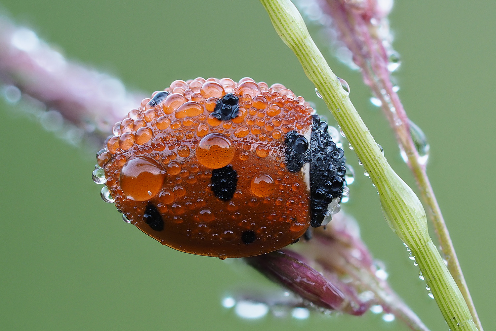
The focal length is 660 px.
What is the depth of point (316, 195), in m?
0.019
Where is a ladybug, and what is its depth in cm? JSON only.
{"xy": [222, 166], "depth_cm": 1.9}
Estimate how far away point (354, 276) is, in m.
0.020
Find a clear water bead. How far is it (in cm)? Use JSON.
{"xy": [417, 144], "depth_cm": 2.0}
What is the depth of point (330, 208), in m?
0.020
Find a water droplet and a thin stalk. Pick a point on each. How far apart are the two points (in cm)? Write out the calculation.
Water droplet: at (141, 178), depth ≈ 1.9 cm
Thin stalk: at (394, 114), depth ≈ 2.0 cm
Offset in the image plane ≈ 0.8 cm
Depth offset = 2.0 − 1.9 = 0.1 cm
Straight-line distance = √(offset in the image plane² + depth offset²) = √(0.8² + 0.1²) = 0.8 cm
